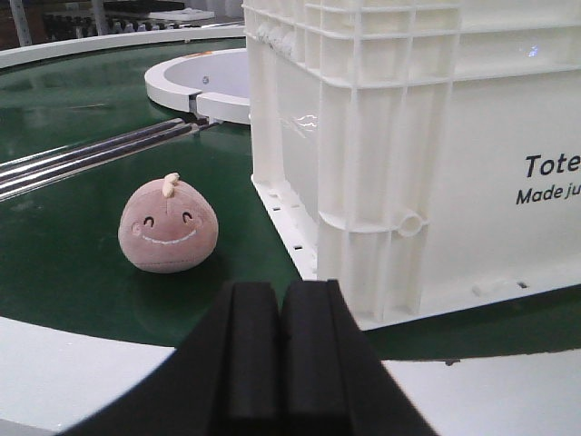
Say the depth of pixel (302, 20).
The depth is 30.1 centimeters.
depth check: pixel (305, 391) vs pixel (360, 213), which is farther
It's pixel (360, 213).
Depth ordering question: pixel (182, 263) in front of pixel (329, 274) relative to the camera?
Nope
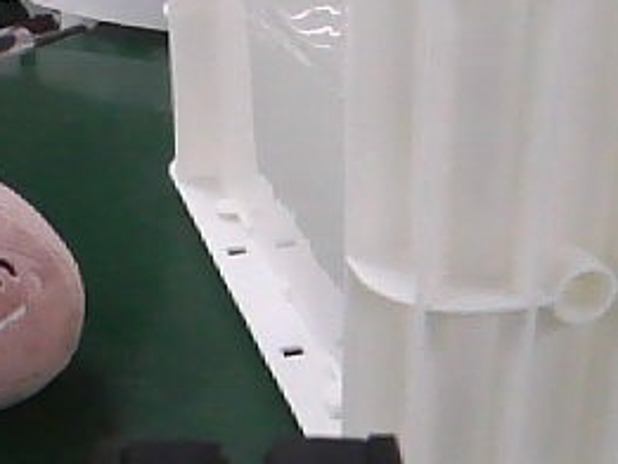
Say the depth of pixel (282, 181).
The depth is 44.2 centimeters.
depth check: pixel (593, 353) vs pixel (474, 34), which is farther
It's pixel (593, 353).
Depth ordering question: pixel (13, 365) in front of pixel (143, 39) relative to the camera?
Yep
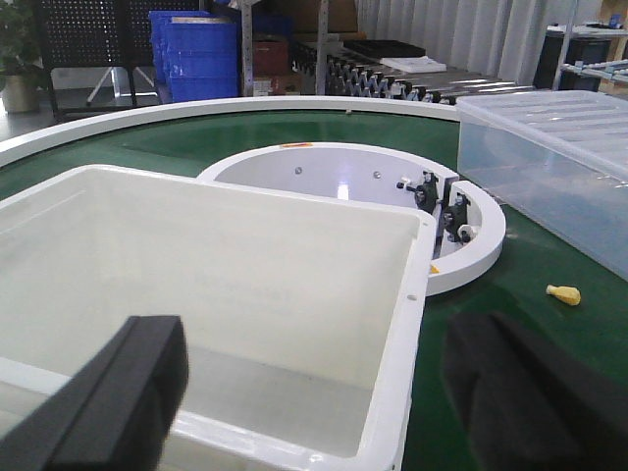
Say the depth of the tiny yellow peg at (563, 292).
The depth is 71.8 centimeters.
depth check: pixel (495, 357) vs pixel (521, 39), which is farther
It's pixel (521, 39).
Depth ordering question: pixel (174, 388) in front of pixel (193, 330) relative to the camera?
Yep
